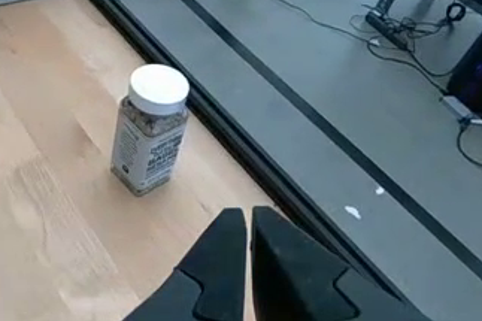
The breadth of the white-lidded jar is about 5.2 centimetres.
